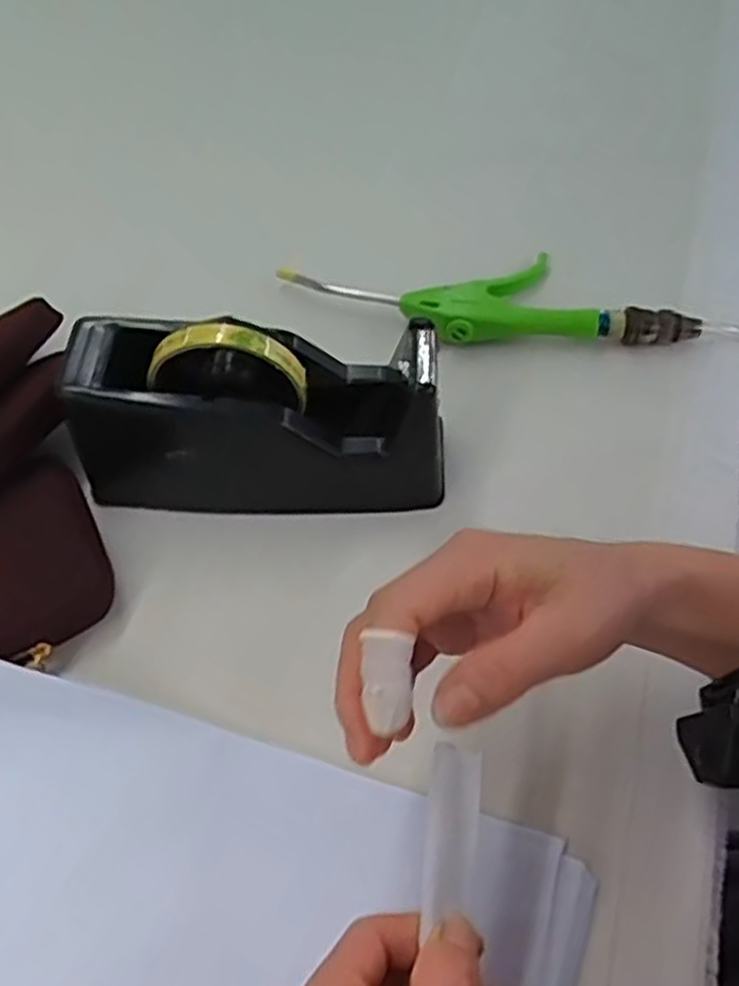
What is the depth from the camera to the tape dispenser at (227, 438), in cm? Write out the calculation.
Edges: (66, 420), (443, 420)
Real size parallel to the image plane: about 20.7 cm
Size in pixels = 443 - 66 = 377 px
Focal length: about 790 px
Distance from the camera = focal length * real size / size in pixels = 790 * 20.7 / 377 = 43.4 cm
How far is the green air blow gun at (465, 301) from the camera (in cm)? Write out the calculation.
Edges: (278, 271), (700, 332)
Real size parallel to the image plane: about 29.0 cm
Size in pixels = sqrt((700 - 278)^2 + (332 - 271)^2) = 426 px
Distance from the camera = focal length * real size / size in pixels = 790 * 29.0 / 426 = 53.8 cm
